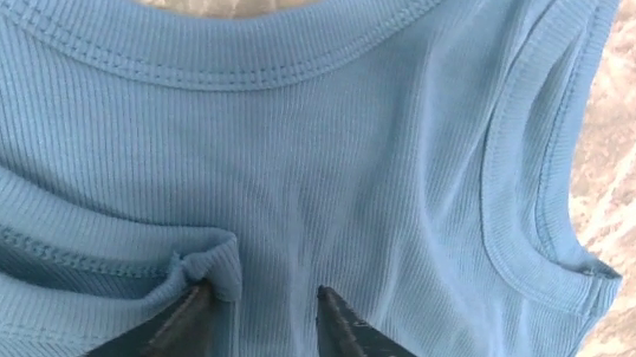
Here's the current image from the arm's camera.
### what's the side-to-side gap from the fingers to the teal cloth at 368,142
3.4 cm right

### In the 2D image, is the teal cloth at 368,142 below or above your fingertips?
above

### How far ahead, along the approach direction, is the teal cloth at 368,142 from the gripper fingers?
approximately 4.0 cm

